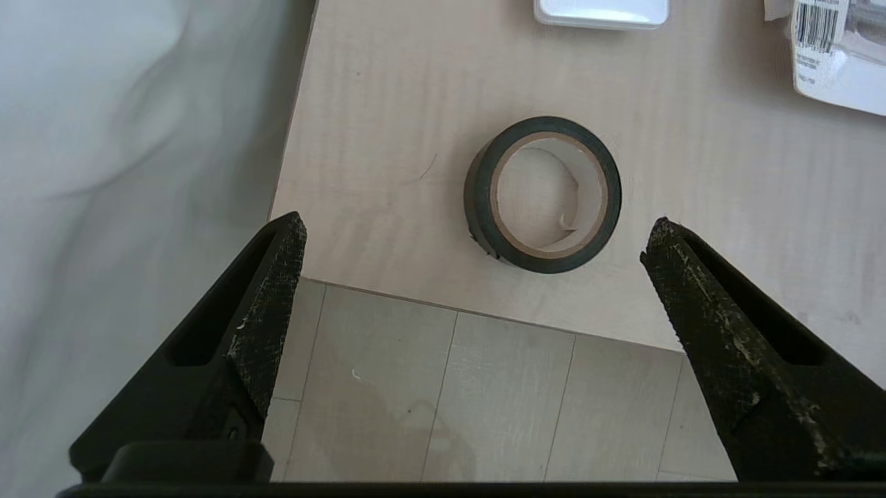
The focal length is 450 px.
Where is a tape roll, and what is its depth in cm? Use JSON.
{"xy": [549, 133], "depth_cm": 16.0}
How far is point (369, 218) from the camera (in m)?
0.169
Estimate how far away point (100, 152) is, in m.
0.126
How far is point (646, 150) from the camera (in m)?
0.184
